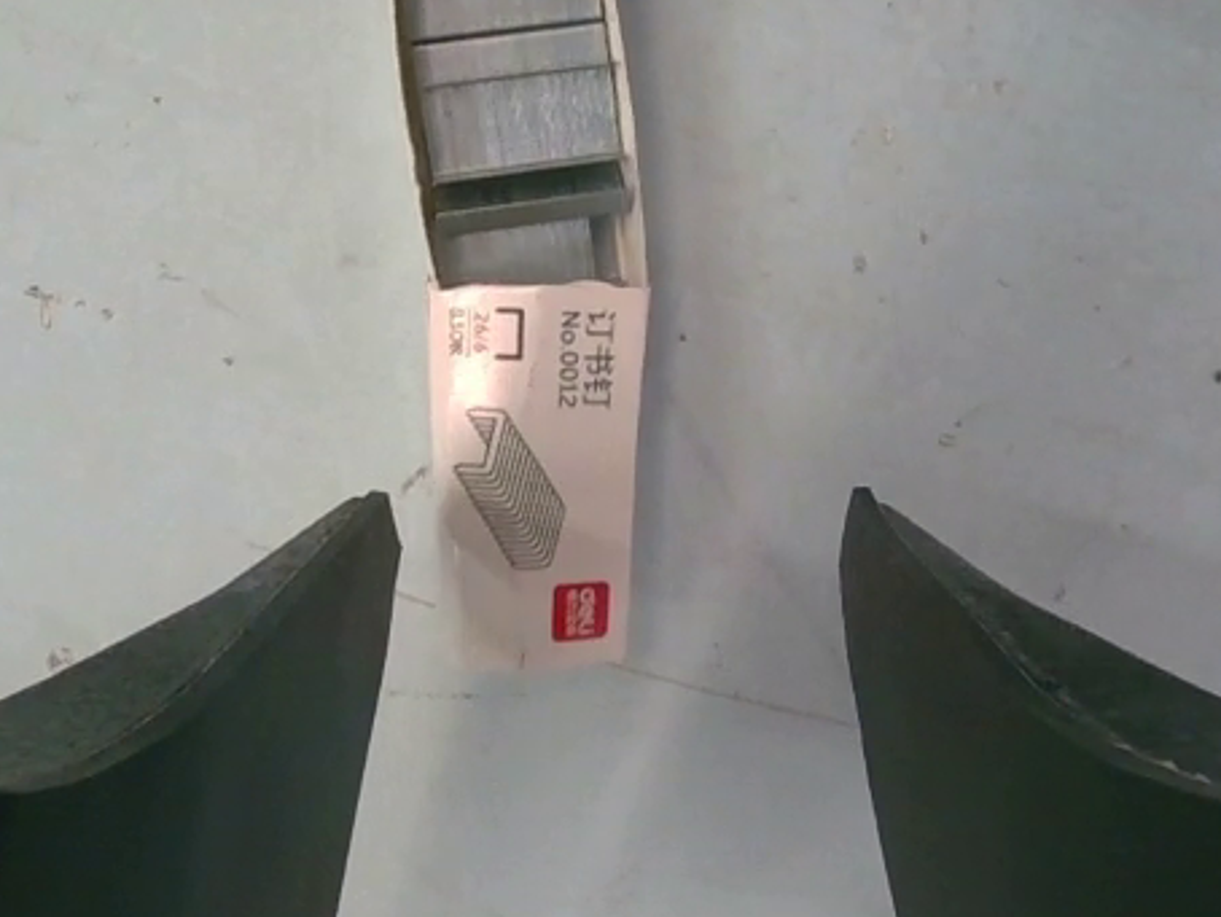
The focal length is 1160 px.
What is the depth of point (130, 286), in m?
0.17
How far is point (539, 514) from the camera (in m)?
0.16
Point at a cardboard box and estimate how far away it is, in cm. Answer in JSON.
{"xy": [541, 342], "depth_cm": 15.5}
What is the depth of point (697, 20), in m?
0.17
